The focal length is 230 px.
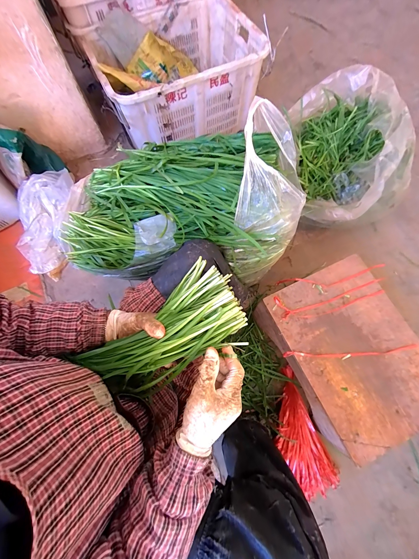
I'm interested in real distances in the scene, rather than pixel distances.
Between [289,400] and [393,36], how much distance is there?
226.5 centimetres

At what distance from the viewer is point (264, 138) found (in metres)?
0.584

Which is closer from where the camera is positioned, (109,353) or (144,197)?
(109,353)

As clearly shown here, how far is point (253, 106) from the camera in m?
0.437

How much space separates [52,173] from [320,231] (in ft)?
3.781

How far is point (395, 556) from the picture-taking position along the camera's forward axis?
2.250 feet

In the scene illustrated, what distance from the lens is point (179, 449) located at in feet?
1.026

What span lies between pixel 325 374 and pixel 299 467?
1.055ft

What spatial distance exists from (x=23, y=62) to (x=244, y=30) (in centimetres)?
91.9

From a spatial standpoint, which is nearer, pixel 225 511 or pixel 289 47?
pixel 225 511

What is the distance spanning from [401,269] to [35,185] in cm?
150.0

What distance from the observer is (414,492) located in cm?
72.3

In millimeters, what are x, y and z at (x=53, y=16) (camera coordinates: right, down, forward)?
(-1021, -1722, 1519)

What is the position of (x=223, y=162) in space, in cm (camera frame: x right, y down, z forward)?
(3.3, -28.3, 56.1)

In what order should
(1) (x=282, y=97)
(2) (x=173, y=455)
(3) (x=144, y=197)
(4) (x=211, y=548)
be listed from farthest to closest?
(1) (x=282, y=97) → (3) (x=144, y=197) → (4) (x=211, y=548) → (2) (x=173, y=455)

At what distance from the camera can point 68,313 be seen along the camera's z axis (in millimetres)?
419

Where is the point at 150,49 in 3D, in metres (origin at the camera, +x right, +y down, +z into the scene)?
(-0.272, -1.067, 1.076)

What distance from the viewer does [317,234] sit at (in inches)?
40.95

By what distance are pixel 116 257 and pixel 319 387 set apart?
600mm

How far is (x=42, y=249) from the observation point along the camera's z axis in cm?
95.5

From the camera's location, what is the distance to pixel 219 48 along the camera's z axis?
3.936 ft

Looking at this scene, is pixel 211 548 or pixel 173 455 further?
pixel 211 548

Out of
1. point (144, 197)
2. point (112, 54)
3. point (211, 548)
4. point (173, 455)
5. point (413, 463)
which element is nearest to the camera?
point (173, 455)
